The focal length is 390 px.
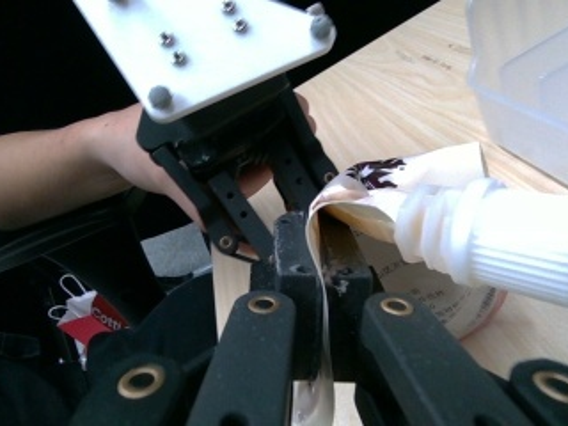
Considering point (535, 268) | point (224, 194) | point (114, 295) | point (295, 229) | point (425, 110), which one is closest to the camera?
point (535, 268)

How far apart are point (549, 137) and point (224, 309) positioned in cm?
21.5

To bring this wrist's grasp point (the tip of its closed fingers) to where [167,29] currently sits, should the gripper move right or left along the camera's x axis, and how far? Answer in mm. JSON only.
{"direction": "left", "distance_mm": 43}

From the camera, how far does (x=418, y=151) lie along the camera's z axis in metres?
0.294

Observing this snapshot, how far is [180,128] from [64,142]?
19.5 centimetres

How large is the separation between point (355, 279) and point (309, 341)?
0.051 ft

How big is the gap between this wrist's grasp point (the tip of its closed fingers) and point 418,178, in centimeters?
3.6

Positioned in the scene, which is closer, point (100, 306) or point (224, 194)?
point (224, 194)

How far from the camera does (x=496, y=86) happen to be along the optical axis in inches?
8.52

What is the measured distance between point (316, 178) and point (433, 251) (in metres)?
0.109

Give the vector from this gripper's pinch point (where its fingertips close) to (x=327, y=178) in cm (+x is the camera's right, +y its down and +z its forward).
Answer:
(1.6, -2.3, 7.3)

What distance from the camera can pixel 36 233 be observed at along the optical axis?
371 mm

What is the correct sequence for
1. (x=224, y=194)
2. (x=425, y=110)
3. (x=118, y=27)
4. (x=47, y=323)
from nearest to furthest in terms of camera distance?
(x=118, y=27) → (x=224, y=194) → (x=425, y=110) → (x=47, y=323)

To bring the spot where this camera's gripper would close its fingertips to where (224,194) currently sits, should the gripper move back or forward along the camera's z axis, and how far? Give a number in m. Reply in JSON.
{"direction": "forward", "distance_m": 0.064}

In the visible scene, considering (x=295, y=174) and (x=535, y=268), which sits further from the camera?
(x=295, y=174)

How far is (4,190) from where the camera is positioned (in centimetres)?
33.8

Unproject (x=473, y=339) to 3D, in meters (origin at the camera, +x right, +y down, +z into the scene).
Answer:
(0.088, 0.059, 0.181)

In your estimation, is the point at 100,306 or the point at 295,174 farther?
the point at 100,306

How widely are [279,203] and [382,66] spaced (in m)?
0.208

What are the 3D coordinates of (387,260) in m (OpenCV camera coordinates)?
(0.032, 0.015, 0.122)

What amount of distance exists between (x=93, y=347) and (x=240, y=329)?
36.0 centimetres

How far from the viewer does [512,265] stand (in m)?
0.073

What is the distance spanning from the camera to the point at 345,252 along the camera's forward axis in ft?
0.290

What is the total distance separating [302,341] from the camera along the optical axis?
0.078 m

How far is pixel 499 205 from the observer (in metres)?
0.075

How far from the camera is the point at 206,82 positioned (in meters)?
0.128

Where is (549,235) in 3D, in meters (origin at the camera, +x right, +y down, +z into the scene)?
(0.047, 0.004, 0.070)
